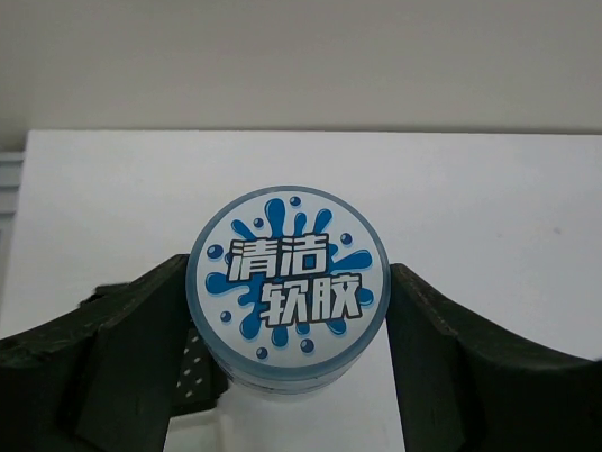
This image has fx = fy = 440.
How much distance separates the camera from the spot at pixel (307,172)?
48.2 cm
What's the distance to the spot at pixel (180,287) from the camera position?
13.2 cm
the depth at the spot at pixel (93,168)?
43.3 cm
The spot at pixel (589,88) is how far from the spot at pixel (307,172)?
35.8 cm
